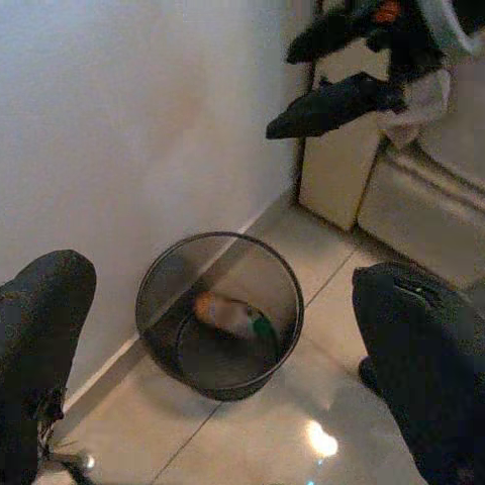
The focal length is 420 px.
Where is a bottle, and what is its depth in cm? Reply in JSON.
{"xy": [230, 315], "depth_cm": 80.5}
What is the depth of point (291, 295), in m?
0.702
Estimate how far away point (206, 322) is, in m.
0.821
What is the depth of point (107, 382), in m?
0.779
